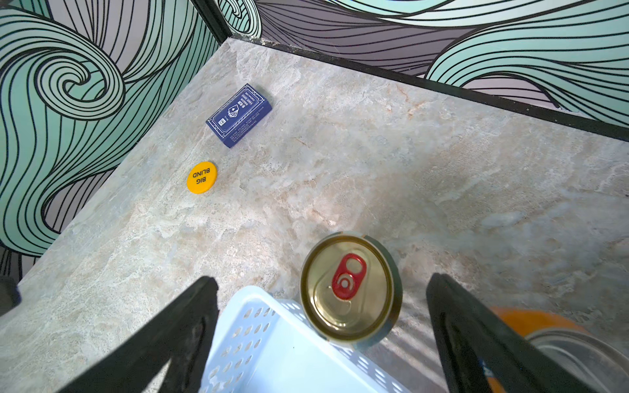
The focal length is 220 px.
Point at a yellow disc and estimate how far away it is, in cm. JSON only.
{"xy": [202, 177], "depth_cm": 34.5}
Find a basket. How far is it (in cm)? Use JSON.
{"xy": [268, 354], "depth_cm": 21.5}
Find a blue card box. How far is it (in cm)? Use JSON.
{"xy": [238, 116], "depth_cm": 35.7}
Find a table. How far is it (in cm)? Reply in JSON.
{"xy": [339, 153], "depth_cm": 30.3}
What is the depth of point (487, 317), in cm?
6.3
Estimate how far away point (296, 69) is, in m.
0.41
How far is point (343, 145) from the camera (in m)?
0.31
